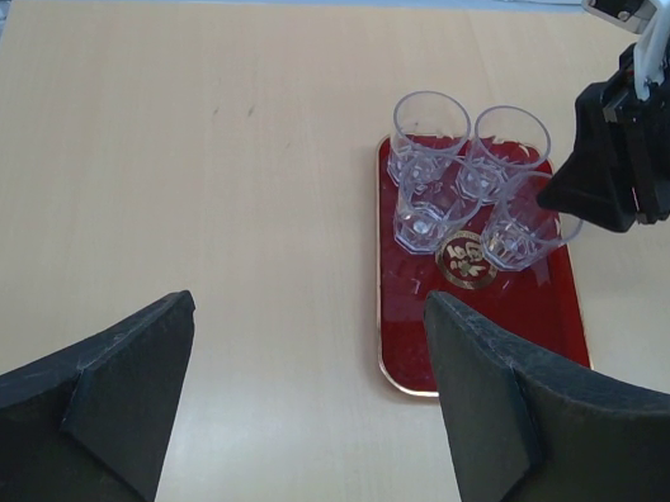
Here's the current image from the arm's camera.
The camera is separated from the spot at x=26, y=311 by 0.37 m.
The spot at x=249, y=440 appears at a camera distance of 0.35 m.
The direct distance between the spot at x=652, y=27 and the spot at x=297, y=58 works out to 0.33 m.
